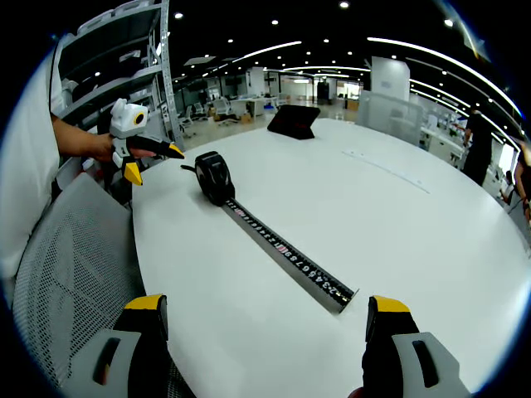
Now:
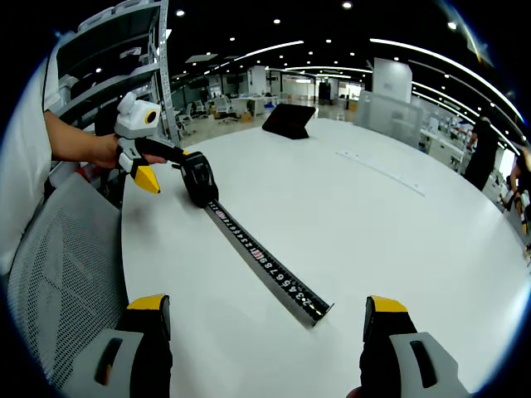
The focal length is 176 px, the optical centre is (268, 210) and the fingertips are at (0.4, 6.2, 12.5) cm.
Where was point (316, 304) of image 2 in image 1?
[342, 291]
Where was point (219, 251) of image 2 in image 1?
[242, 247]
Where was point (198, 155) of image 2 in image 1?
[215, 154]
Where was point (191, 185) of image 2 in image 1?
[207, 184]
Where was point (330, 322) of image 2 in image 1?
[355, 307]
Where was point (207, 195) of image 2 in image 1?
[224, 193]
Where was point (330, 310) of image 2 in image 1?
[355, 296]
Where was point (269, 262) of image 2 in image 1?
[293, 255]
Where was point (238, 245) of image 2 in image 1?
[261, 240]
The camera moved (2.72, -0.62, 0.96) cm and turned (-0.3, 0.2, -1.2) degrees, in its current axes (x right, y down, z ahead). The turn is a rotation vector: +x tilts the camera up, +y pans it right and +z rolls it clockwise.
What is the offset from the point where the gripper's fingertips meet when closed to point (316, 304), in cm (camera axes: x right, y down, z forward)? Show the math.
Match in image 1: (342, 291)
Lens distortion: too large to triangulate
Depth: about 14.6 cm
Right of the camera: about 4.6 cm
Down from the camera: about 9.0 cm
Offset = (right, down, depth) - fingertips = (4.6, 9.0, 14.6) - (0.4, 6.2, 12.5) = (4.2, 2.8, 2.1) cm
Between the fingers? no
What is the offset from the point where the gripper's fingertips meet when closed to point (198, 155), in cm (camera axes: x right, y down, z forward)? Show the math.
Match in image 1: (215, 154)
Lens distortion: too large to triangulate
Depth: about 28.1 cm
Right of the camera: about -12.2 cm
Down from the camera: about -9.6 cm
Offset = (right, down, depth) - fingertips = (-12.2, -9.6, 28.1) - (0.4, 6.2, 12.5) = (-12.6, -15.8, 15.6) cm
Between the fingers? no
